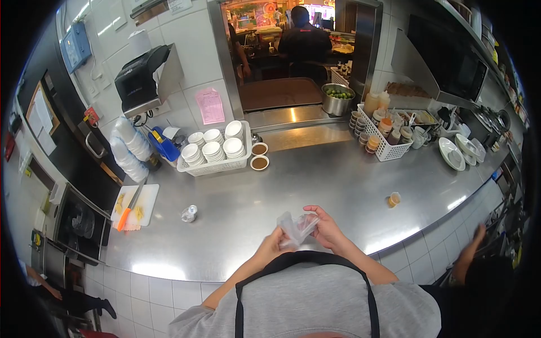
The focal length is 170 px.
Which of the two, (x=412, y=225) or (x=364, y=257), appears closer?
(x=364, y=257)

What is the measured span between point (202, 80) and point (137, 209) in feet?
2.047

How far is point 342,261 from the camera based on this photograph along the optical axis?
333mm

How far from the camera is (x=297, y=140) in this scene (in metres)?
0.800

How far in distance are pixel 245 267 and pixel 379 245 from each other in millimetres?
431

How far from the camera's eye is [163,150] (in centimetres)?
60.9

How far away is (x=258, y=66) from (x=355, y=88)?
1.496 metres

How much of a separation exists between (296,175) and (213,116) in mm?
423

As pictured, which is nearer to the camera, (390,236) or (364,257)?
(364,257)

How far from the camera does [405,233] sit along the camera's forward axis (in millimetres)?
455

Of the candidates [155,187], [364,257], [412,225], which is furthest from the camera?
[155,187]

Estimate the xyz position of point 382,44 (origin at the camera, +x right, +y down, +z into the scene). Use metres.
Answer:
(0.492, -0.557, 0.484)

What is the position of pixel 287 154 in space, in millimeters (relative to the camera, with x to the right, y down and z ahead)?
(74, -72, 729)

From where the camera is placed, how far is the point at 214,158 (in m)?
0.651

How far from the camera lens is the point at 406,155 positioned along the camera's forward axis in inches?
26.79

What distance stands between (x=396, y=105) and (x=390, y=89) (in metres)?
0.218

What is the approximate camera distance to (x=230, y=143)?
2.119 feet

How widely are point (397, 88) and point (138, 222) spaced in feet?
4.590

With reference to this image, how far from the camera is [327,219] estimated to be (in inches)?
15.81

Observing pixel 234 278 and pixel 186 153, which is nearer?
pixel 234 278

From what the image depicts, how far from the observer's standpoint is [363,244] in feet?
1.576

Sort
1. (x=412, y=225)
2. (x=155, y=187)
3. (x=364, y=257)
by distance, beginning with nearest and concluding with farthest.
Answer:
(x=364, y=257)
(x=412, y=225)
(x=155, y=187)

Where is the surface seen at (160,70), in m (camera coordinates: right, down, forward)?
(-0.309, -0.284, 0.351)
